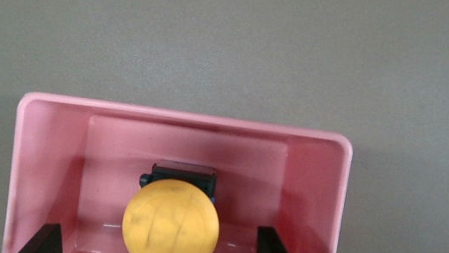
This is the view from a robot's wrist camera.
[request] In the picture, is the pink bin at column 83, row 151 further left or further right than the yellow button?
[A] right
[B] left
[reply] B
[request] Depth from the camera, the yellow button as reference: is the pink bin at column 83, row 151 farther or closer?
[A] closer
[B] farther
[reply] B
[request] Ignoring horizontal offset, is the yellow button down or up from the pink bin at column 83, row 151 in the frame?
[A] up
[B] down
[reply] B
